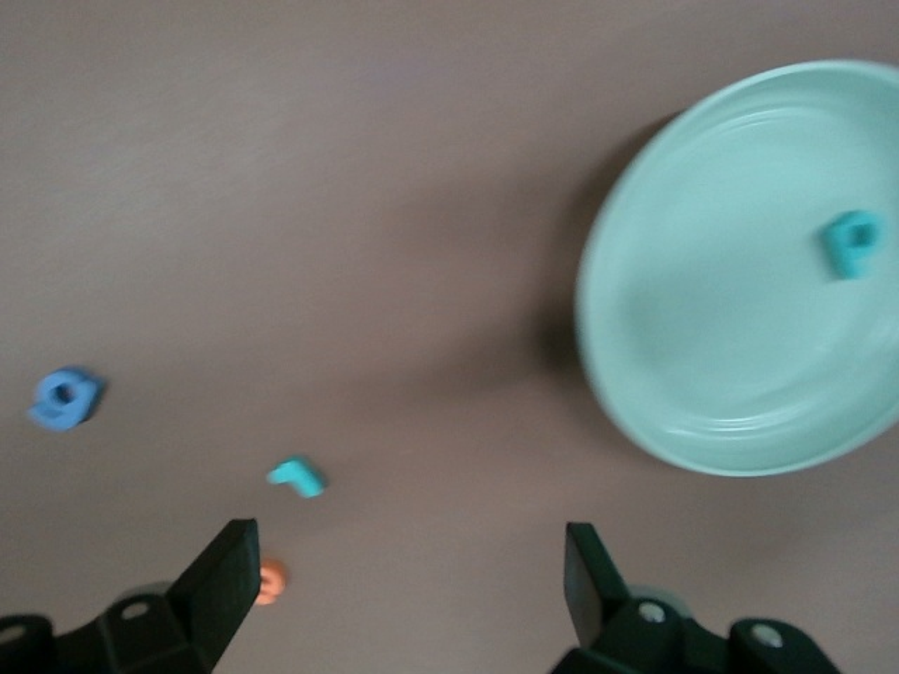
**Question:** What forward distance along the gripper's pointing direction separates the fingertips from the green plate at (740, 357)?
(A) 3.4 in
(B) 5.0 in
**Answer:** B

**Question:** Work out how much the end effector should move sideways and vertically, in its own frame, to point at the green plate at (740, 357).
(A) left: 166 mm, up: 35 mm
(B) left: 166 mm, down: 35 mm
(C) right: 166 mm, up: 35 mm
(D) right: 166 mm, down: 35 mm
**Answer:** C

